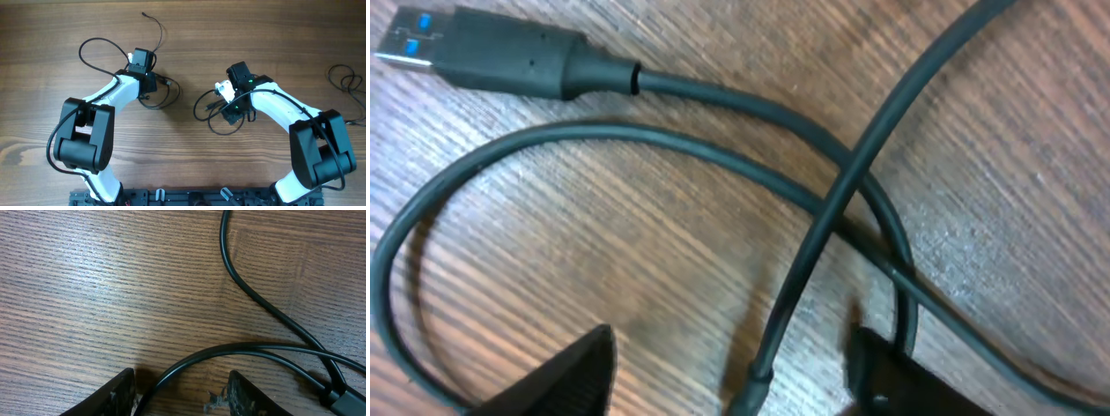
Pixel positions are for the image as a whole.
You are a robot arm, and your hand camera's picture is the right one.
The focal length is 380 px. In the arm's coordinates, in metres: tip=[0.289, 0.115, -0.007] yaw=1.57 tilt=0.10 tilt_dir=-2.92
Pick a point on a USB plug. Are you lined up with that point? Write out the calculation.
USB plug: pixel (480, 49)
Where the gripper would land: (736, 335)
Offset right in the picture ≈ -0.050 m
Offset up in the picture ≈ 0.070 m
Picture right, in the arm's axes = (cos(yaw), sin(yaw)) = (cos(1.57), sin(1.57)) = (0.001, 1.000)
Picture up, in the arm's axes = (-sin(yaw), cos(yaw)) = (-1.000, 0.001)
Move = offset right × picture right + offset up × picture up = -0.050 × (0.001, 1.000) + 0.070 × (-1.000, 0.001) = (-0.070, -0.050) m
New position = tip + move = (0.289, 0.115) + (-0.070, -0.050) = (0.219, 0.065) m
Distance to move = √((-0.070)² + (-0.050)²) = 0.086 m
Lined up (within 0.02 m)? 0.086 ≥ 0.02, so no
